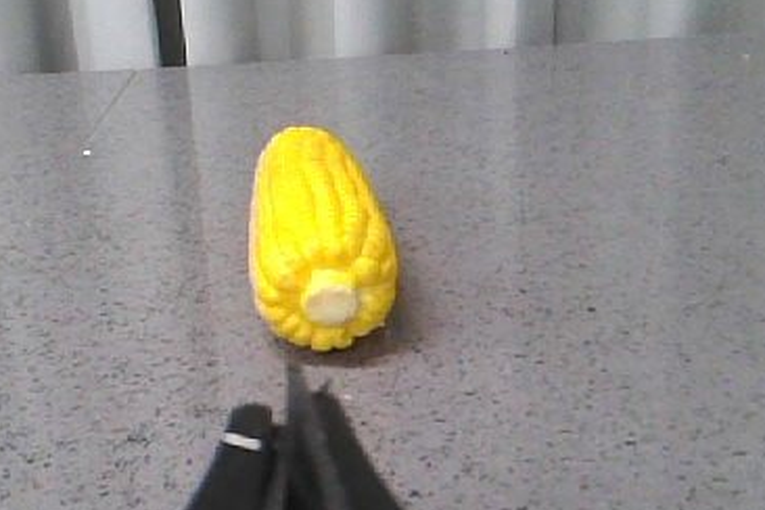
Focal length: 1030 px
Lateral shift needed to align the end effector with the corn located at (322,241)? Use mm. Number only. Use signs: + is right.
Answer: 12
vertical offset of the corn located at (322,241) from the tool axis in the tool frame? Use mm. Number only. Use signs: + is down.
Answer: 61
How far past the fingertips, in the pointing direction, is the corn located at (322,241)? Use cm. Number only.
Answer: 21.3
